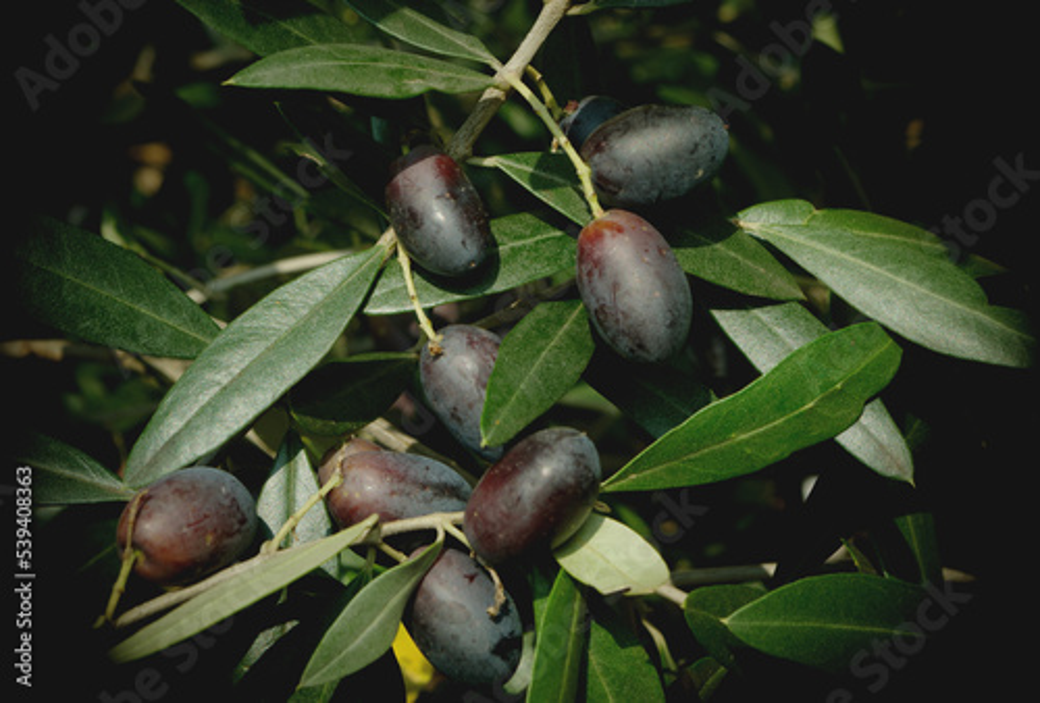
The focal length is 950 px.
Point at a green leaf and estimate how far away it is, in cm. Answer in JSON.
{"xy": [770, 414], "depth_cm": 14.3}
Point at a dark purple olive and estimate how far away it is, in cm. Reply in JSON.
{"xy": [633, 288], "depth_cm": 13.6}
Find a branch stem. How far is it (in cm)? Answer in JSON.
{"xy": [414, 300], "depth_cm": 15.0}
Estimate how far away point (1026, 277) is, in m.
0.173
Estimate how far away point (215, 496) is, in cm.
14.2
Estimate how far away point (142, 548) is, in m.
0.138
